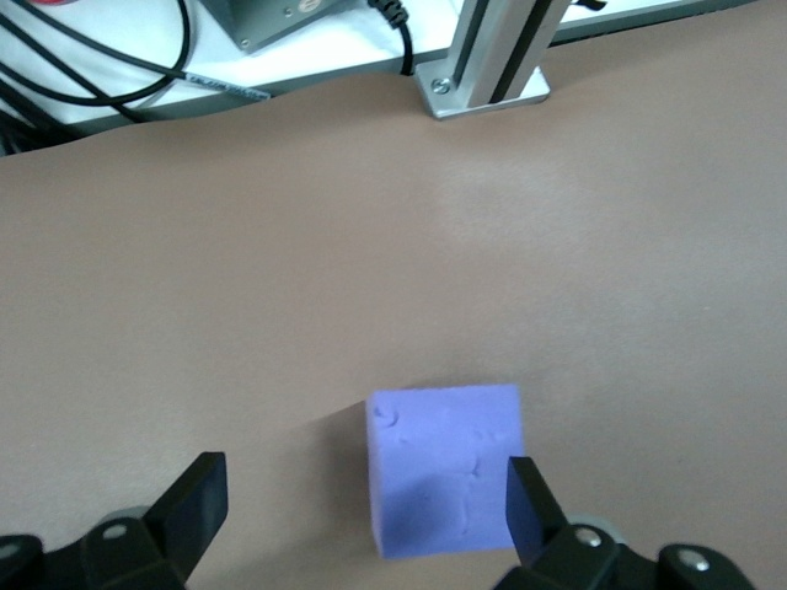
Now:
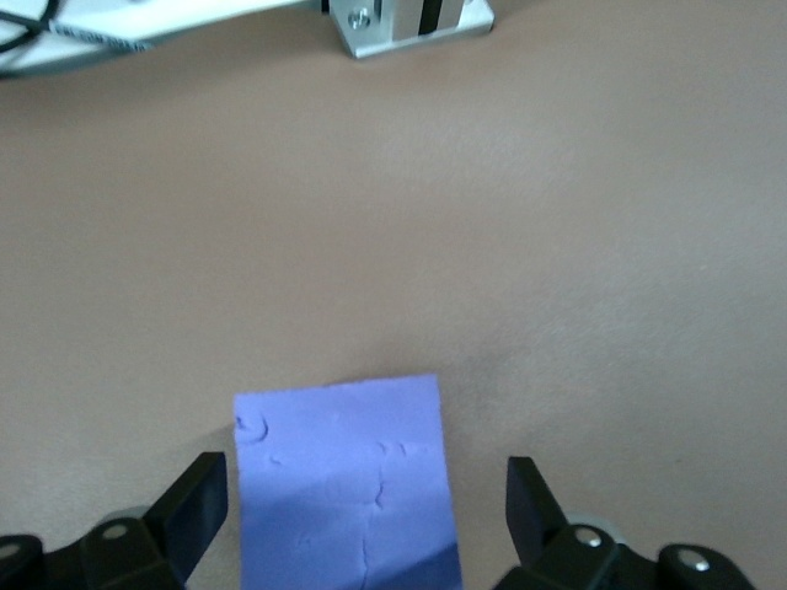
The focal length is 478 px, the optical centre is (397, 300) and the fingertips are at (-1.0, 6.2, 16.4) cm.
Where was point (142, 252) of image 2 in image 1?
[261, 268]
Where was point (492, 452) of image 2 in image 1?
[537, 446]
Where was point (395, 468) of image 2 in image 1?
[488, 450]
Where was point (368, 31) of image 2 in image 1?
[447, 96]
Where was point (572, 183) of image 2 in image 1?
[606, 232]
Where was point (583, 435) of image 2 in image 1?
[607, 437]
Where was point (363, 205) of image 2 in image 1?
[440, 242]
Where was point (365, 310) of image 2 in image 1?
[441, 327]
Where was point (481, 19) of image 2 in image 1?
[539, 91]
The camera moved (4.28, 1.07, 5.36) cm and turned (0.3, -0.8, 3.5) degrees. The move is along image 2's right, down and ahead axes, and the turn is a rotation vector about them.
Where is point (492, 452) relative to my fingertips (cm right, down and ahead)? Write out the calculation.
Same point in image 1: (537, 446)
Lens distortion: small
Without the rotation = (537, 446) rotated by (-0.3, 0.8, -3.5) degrees = (553, 440)
Parallax in x = 553 − 492 = 61 px
Pixels from centre = 553 − 397 = 156 px
Depth = (focal length × move right − pixels from centre × move ahead) / parallax = (478 × 4.28 − 156 × 5.36) / 61 = (2045.84 − 836.16) / 61 = 1209.68 / 61 = 19.8 cm
Right of the camera = (x − centre x) × depth / focal length = (492 − 397) × 19.8 / 478 = 3.9 cm
Down from the camera = (y − centre y) × depth / focal length = (452 − 300) × 19.8 / 478 = 6.3 cm
From the fingertips = (right, down, depth) − fingertips = (3.9, 6.3, 19.8) − (-1.0, 6.2, 16.4) = (4.9, 0.1, 3.4) cm
Is that point where the fingertips would close? no
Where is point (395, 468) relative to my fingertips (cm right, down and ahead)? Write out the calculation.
Same point in image 1: (488, 450)
Lens distortion: small
Without the rotation = (488, 450) rotated by (-0.3, 0.8, -3.5) degrees = (504, 447)
Parallax in x = 504 − 395 = 109 px
Pixels from centre = 504 − 397 = 107 px
Depth = (focal length × move right − pixels from centre × move ahead) / parallax = (478 × 4.28 − 107 × 5.36) / 109 = (2045.84 − 573.52) / 109 = 1472.32 / 109 = 13.5 cm
Right of the camera = (x − centre x) × depth / focal length = (395 − 397) × 13.5 / 478 = -0.1 cm
Down from the camera = (y − centre y) × depth / focal length = (468 − 300) × 13.5 / 478 = 4.7 cm
From the fingertips = (right, down, depth) − fingertips = (-0.1, 4.7, 13.5) − (-1.0, 6.2, 16.4) = (0.9, -1.5, -2.9) cm
Is that point where the fingertips would close? maybe
